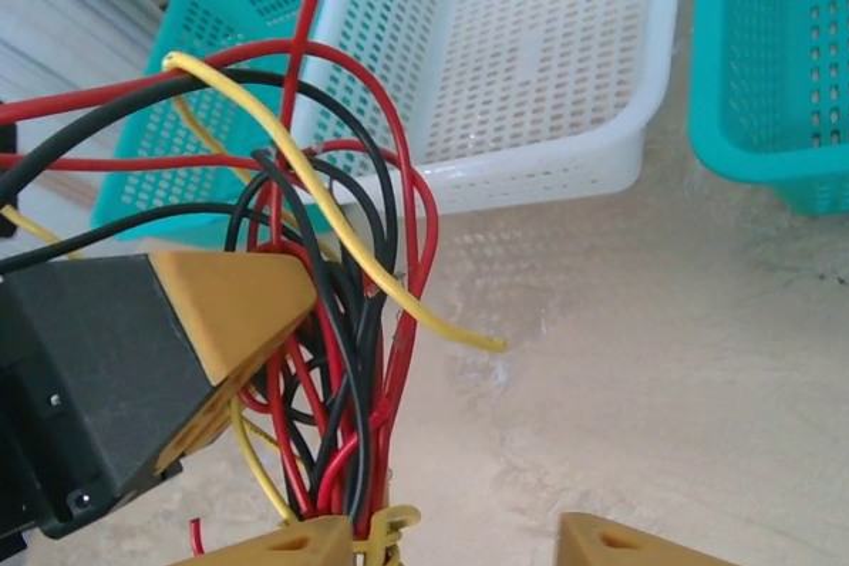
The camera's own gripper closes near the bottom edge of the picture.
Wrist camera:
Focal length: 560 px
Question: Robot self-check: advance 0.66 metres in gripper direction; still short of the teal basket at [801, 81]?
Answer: No

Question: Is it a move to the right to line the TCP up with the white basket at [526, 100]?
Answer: Yes

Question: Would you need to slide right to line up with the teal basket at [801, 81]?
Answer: Yes

